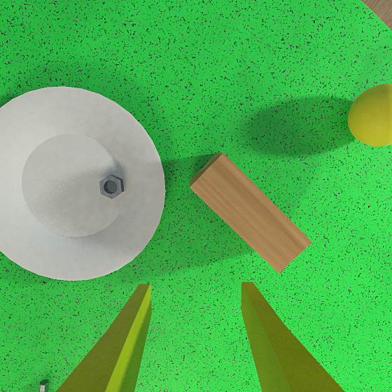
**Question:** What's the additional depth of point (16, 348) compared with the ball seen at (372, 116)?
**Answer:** approximately 0.059 m

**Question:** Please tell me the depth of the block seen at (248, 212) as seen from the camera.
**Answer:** approximately 0.185 m

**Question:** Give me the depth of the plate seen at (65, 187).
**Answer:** approximately 0.224 m

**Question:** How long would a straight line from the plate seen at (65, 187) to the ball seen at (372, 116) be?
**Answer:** approximately 0.227 m

